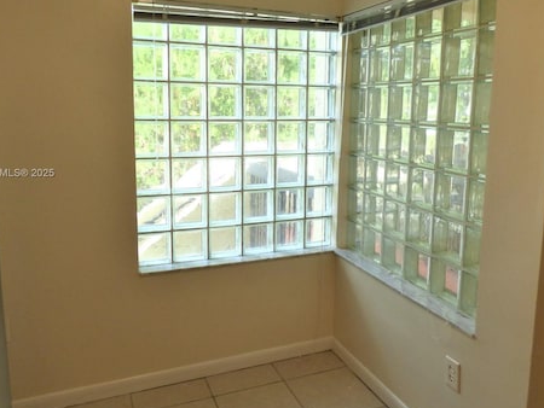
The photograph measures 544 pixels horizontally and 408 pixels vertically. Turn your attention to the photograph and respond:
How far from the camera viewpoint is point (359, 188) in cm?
235

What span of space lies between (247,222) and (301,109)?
644mm

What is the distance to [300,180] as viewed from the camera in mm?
2439

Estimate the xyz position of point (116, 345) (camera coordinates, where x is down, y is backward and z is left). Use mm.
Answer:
(656, -2231, 721)

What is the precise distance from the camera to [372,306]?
222 centimetres

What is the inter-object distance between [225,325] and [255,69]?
1.29 metres

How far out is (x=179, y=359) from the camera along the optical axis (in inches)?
92.8

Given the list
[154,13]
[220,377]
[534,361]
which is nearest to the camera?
[534,361]

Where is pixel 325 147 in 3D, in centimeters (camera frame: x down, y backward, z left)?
(-30, -245, -29)

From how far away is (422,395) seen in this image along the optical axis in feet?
6.35

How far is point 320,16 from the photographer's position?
2224 mm

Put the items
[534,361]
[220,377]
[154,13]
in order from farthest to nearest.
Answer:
[220,377] → [154,13] → [534,361]

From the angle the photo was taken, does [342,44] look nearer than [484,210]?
No

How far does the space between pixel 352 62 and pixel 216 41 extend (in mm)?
686

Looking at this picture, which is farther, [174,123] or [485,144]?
[174,123]

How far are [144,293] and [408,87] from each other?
1.52m

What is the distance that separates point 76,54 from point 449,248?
1.70 metres

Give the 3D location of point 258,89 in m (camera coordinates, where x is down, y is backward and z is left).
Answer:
(-0.56, -2.25, 0.07)

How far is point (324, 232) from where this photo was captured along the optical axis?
8.37 ft

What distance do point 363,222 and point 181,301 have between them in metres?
0.97

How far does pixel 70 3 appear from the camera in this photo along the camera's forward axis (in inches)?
73.1

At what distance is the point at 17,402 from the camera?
6.96ft
